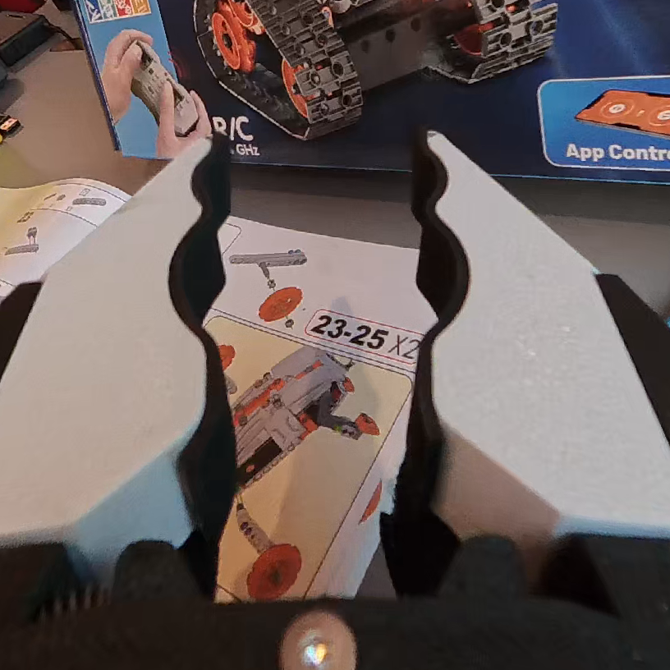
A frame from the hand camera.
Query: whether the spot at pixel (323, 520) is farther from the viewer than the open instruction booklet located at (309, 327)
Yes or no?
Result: no
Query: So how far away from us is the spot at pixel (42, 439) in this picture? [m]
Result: about 0.074 m
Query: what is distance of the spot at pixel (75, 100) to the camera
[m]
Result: about 0.461 m
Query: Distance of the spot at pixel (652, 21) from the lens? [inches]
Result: about 6.0 in
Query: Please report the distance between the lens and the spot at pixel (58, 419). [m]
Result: about 0.076 m
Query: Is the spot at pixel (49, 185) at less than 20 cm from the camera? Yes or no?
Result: no
